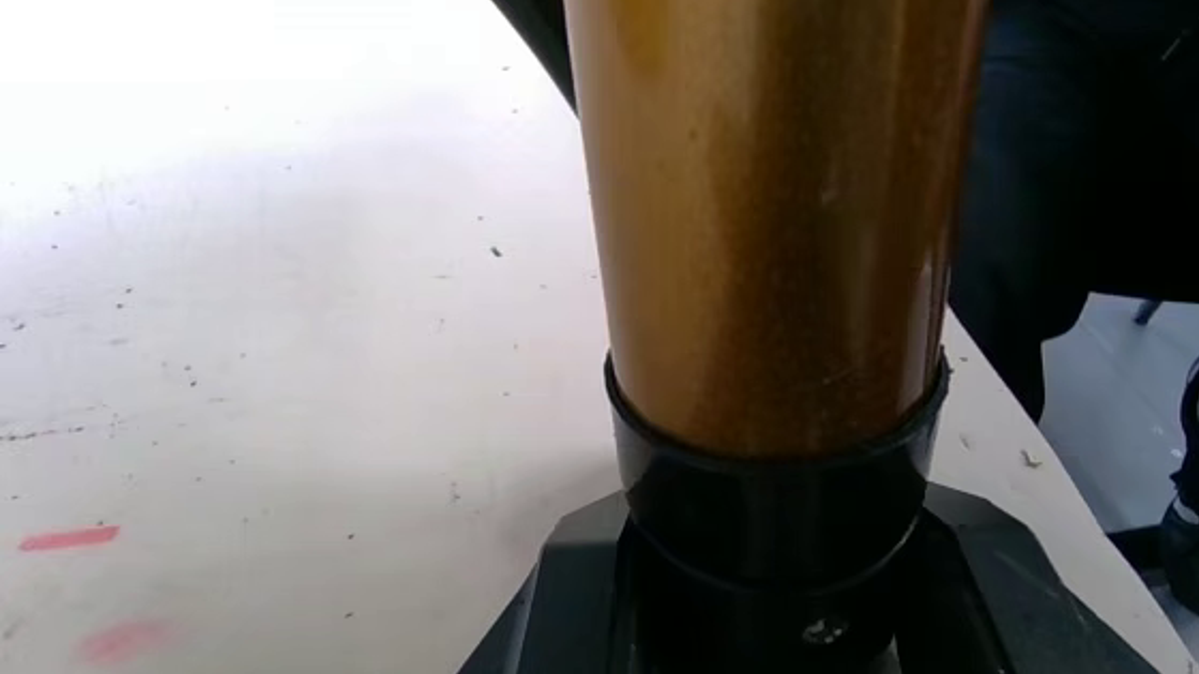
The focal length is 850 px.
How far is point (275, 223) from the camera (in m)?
0.16
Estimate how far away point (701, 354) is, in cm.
6.2
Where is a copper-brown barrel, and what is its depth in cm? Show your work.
Location: (786, 302)
Endpoints: (592, 182), (955, 182)
Apparent span = 955 − 592 = 363 px
Physical span ≈ 2.6 cm
Depth = focal length × physical span / apparent span = 850 × 2.6 / 363 = 6.1 cm
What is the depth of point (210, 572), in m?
0.10
